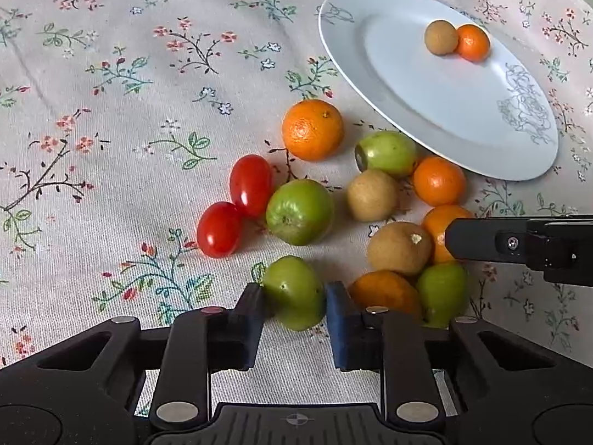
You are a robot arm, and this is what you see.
Question: In a mirrored copy of this image, which would be further right, the brown fruit seen at (402, 246) or the glossy green round fruit seen at (292, 286)?
Answer: the glossy green round fruit

Question: In this photo, which edge of the glossy green round fruit seen at (292, 286) faces toward the brown fruit seen at (402, 246): right or left?
Answer: right

Question: Suppose the planner mirrors the frame horizontally. Which side, right or left, holds the white plate seen at (485, 117)?
Answer: left

